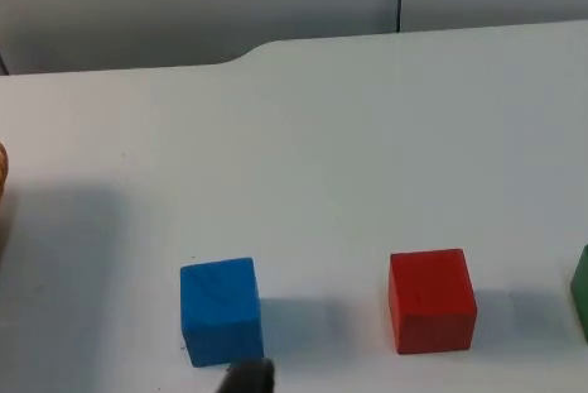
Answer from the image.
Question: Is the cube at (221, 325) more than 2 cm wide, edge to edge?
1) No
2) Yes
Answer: 2) Yes

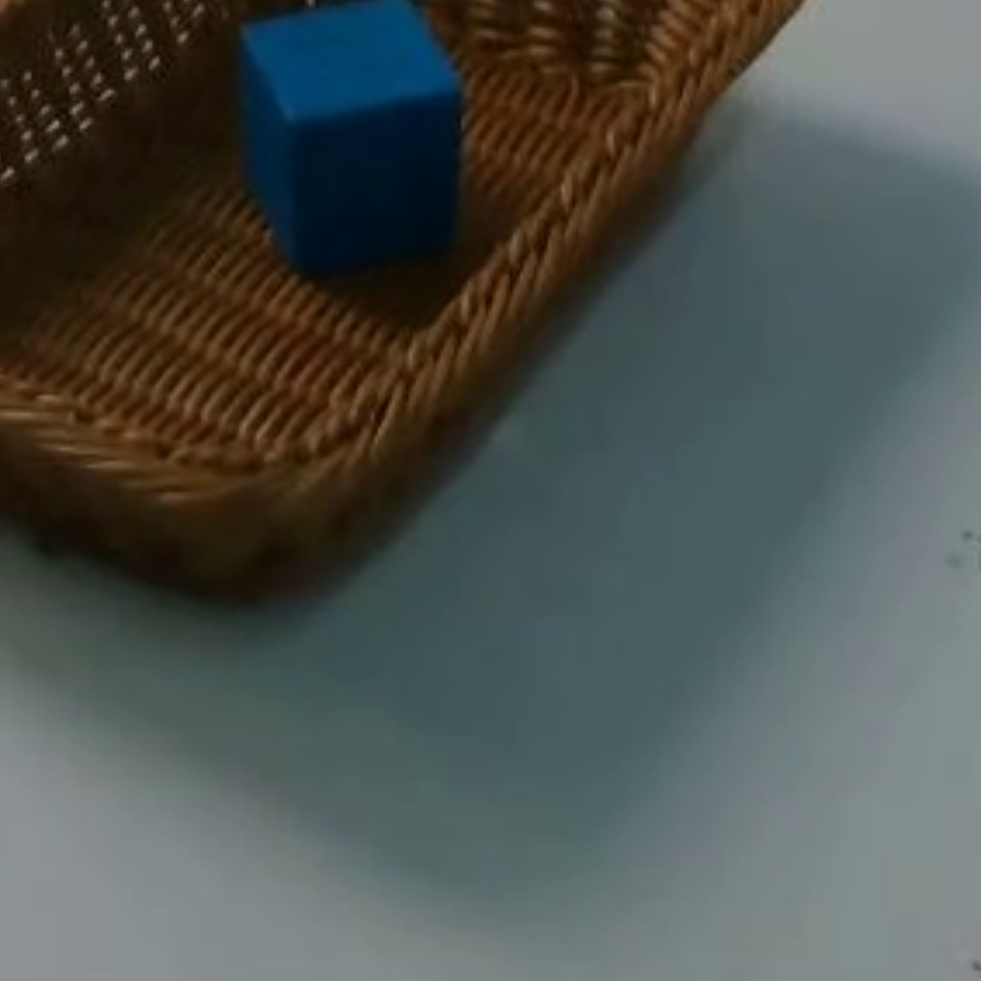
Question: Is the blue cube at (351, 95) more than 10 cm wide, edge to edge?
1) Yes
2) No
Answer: 2) No

